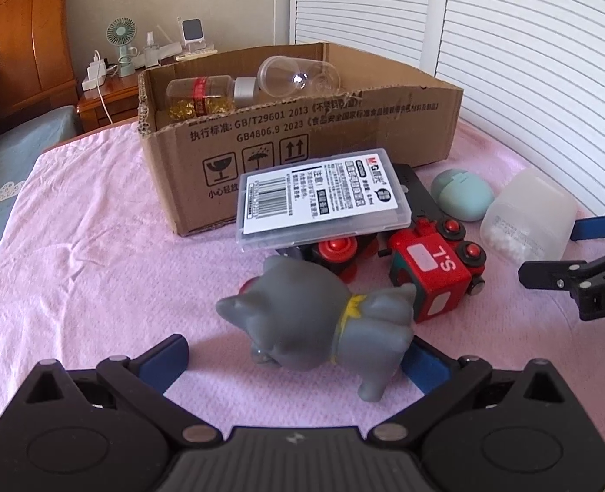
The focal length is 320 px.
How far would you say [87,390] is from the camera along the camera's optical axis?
76 mm

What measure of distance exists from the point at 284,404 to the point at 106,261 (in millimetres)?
145

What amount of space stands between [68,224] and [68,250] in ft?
0.119

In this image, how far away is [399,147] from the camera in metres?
0.234

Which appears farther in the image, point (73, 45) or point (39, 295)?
point (73, 45)

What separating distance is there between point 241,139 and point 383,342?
0.429 feet

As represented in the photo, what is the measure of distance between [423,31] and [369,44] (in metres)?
0.215

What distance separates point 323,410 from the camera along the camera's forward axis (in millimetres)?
126

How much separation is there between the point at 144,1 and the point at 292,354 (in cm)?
126.1

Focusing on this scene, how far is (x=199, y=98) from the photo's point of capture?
280mm

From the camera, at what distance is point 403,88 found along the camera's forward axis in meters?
0.199

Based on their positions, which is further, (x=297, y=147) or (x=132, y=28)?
(x=132, y=28)

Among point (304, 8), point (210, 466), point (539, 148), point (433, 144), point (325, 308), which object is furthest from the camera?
point (304, 8)

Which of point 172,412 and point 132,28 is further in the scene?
point 132,28

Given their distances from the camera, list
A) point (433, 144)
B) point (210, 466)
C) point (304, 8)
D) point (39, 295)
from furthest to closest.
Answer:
1. point (304, 8)
2. point (433, 144)
3. point (39, 295)
4. point (210, 466)

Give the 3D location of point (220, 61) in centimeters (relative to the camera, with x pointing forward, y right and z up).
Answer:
(34.2, -9.9, 22.6)

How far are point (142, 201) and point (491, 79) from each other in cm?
60.1

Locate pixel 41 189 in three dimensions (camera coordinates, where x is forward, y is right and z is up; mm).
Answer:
(251, -269, 62)

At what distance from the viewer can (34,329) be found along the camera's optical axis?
14.2 centimetres

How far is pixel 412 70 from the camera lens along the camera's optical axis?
10.58 inches

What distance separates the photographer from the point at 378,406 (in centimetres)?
12.7

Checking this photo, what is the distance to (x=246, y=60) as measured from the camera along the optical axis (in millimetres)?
356

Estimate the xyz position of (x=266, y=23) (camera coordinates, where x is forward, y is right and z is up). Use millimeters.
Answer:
(1077, -139, 897)
